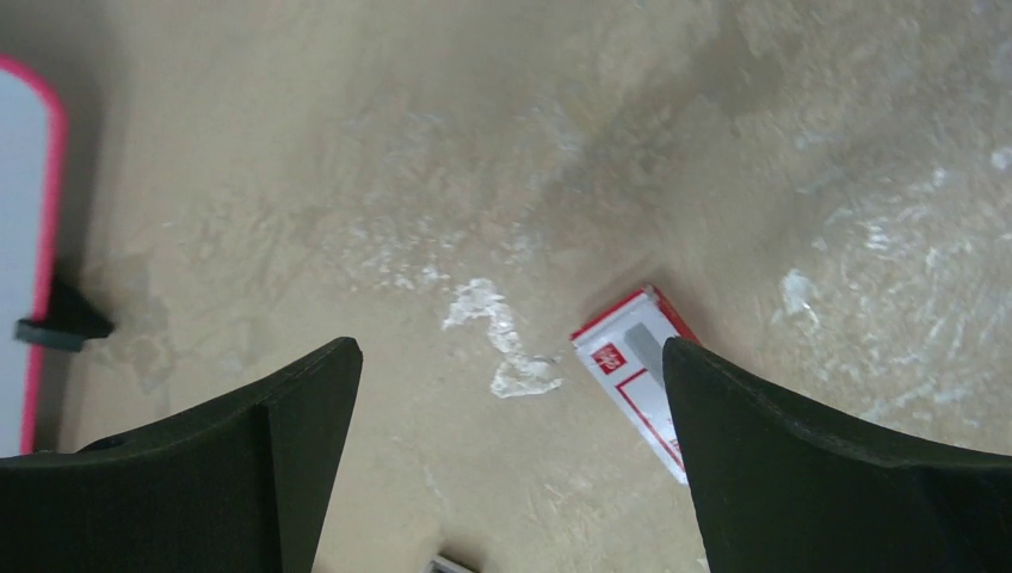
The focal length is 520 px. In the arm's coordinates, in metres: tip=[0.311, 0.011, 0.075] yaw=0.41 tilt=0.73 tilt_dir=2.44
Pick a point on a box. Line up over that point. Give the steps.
Box: at (619, 340)
Spot straight below the gripper: (572, 293)
Error right in the image ≈ 0.021 m
Error up in the image ≈ -0.014 m
Image right, in the arm's axes = (cos(yaw), sin(yaw)) = (cos(0.41), sin(0.41)) = (0.917, 0.399)
Image up, in the arm's axes = (-sin(yaw), cos(yaw)) = (-0.399, 0.917)
Move = error right · image right + error up · image up = 0.021 · (0.917, 0.399) + (-0.014) · (-0.399, 0.917) = (0.025, -0.004) m
Goal = tip + move = (0.311, 0.011) + (0.025, -0.004) = (0.336, 0.007) m
Length of the move = √(0.025² + (-0.004)²) = 0.025 m
Lined up already (within 0.02 m)? 0.025 ≥ 0.02, so no
